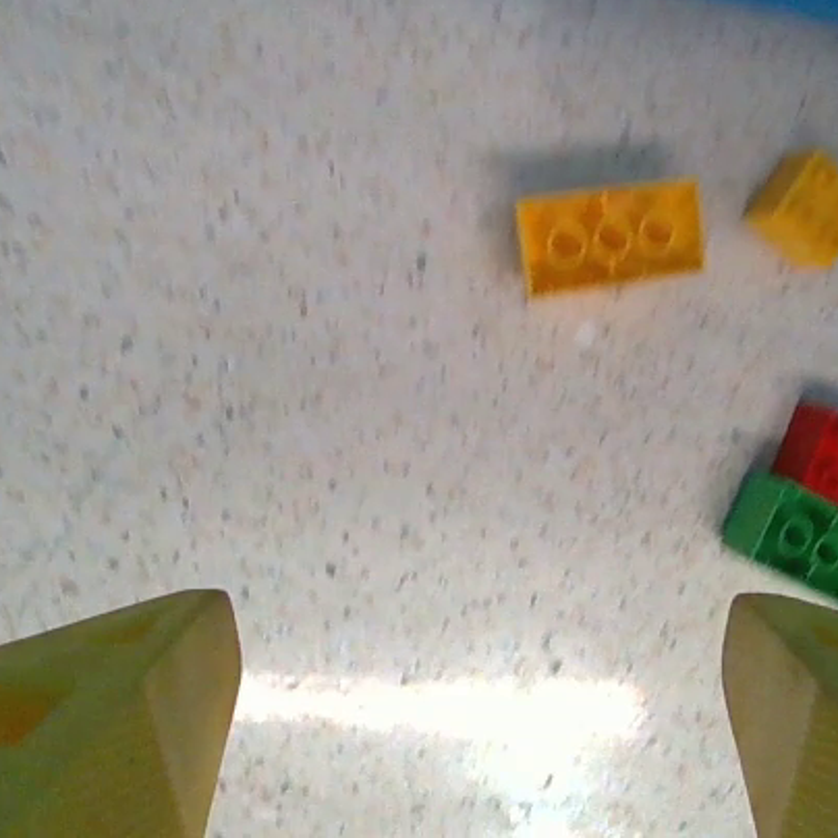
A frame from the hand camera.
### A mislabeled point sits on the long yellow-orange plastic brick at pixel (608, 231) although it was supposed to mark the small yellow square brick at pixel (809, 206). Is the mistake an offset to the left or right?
Left.

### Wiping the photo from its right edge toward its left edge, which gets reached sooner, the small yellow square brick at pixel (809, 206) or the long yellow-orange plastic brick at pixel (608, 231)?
The small yellow square brick.

